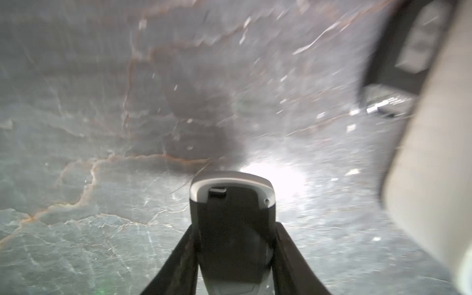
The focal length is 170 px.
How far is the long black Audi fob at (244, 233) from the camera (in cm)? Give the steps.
Actual size ≈ 3.5 cm
Edges: (194, 233), (274, 233)
Size in pixels = 274 - 194 = 80 px
Distance = focal length * actual size / size in pixels = 170 * 3.5 / 80 = 7.4 cm
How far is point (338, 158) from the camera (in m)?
0.142
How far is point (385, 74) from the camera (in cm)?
11.4
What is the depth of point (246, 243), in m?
0.072
